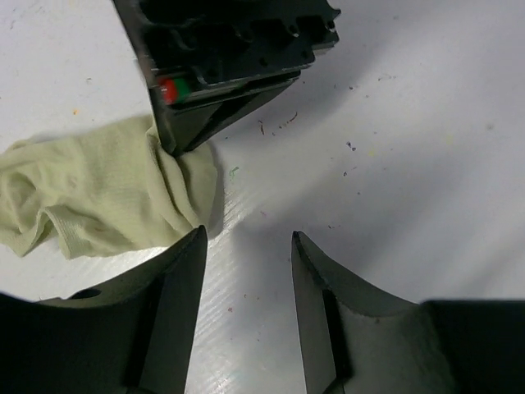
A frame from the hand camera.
1. How far is it from the fingertips to the plain pale yellowish-tan sock? Measure in inches. Tell me briefly.
3.7 inches from the fingertips.
